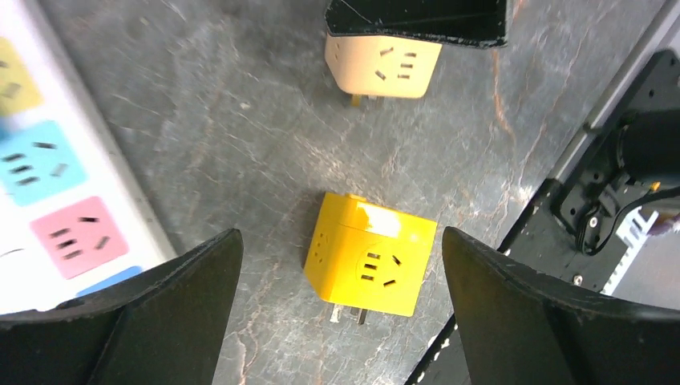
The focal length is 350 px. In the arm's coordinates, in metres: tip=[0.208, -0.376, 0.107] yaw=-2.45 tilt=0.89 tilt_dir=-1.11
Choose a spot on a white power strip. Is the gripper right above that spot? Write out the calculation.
White power strip: at (83, 238)
Spot straight below the gripper: (304, 218)
Offset right in the image ≈ -0.121 m
Offset up in the image ≈ -0.004 m
Image right, in the arm's axes = (cos(yaw), sin(yaw)) = (cos(-2.45), sin(-2.45)) = (-0.770, -0.638)
Image up, in the arm's axes = (-sin(yaw), cos(yaw)) = (0.638, -0.770)
Move = offset right · image right + offset up · image up = -0.121 · (-0.770, -0.638) + (-0.004) · (0.638, -0.770) = (0.091, 0.080) m
Goal = tip + move = (0.208, -0.376) + (0.091, 0.080) = (0.299, -0.296) m
Distance to move = √(0.091² + 0.080²) = 0.121 m
Lined up (within 0.02 m)? 0.121 ≥ 0.02, so no
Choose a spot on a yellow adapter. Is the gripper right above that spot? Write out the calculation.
Yellow adapter: at (371, 241)
Spot straight below the gripper: (304, 218)
Offset right in the image ≈ 0.027 m
Offset up in the image ≈ -0.008 m
Image right, in the arm's axes = (cos(yaw), sin(yaw)) = (cos(-2.45), sin(-2.45)) = (-0.770, -0.638)
Image up, in the arm's axes = (-sin(yaw), cos(yaw)) = (0.638, -0.770)
Move = offset right · image right + offset up · image up = 0.027 · (-0.770, -0.638) + (-0.008) · (0.638, -0.770) = (-0.026, -0.011) m
Goal = tip + move = (0.208, -0.376) + (-0.026, -0.011) = (0.182, -0.387) m
Distance to move = √((-0.026)² + (-0.011)²) = 0.028 m
Lined up (within 0.02 m)? 0.028 ≥ 0.02, so no
